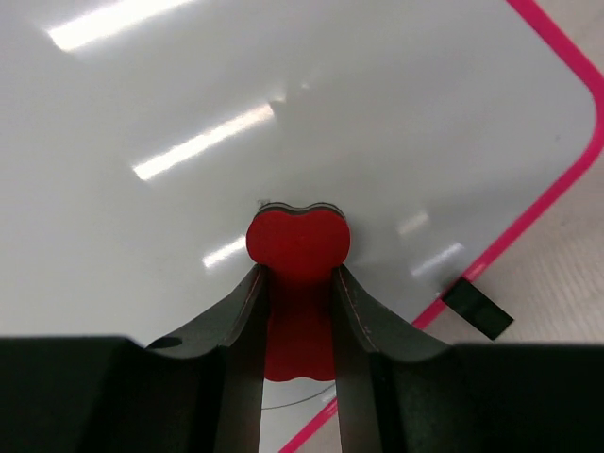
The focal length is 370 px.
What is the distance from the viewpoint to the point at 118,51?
0.442 feet

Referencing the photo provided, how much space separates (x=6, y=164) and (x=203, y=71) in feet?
0.29

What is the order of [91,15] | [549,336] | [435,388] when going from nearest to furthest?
[435,388] → [91,15] → [549,336]

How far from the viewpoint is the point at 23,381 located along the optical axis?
33 mm

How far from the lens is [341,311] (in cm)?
10.8

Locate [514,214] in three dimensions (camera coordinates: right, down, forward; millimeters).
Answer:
(87, -7, 151)

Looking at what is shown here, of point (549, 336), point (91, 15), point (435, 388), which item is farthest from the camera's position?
point (549, 336)

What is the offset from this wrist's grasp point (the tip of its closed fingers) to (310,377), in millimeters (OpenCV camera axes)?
(4, 42, 0)

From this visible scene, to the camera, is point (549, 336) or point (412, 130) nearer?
point (412, 130)

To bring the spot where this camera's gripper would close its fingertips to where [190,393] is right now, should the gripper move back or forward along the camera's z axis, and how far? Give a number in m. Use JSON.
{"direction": "back", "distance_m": 0.098}

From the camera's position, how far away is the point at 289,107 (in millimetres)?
140

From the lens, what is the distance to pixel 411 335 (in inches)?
3.16

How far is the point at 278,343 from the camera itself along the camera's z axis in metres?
0.15

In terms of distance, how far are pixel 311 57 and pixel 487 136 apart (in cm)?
7.4

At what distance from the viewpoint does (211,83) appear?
13.8 cm

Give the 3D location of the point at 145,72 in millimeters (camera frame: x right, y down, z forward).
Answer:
(-59, -60, 137)

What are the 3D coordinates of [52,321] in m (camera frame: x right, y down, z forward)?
(-0.113, 0.041, 0.165)

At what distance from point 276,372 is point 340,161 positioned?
0.290 feet

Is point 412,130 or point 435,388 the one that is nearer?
point 435,388

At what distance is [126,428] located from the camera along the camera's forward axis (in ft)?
0.12

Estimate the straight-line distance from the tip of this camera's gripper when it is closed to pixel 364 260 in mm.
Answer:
29

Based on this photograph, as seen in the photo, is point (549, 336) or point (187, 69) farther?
point (549, 336)

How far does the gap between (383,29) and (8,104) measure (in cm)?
14.4

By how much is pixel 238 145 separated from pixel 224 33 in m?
0.04

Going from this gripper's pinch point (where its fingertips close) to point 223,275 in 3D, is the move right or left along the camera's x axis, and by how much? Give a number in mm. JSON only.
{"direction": "left", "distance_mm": 33}

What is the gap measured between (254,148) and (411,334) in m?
0.09

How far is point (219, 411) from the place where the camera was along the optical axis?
61 mm
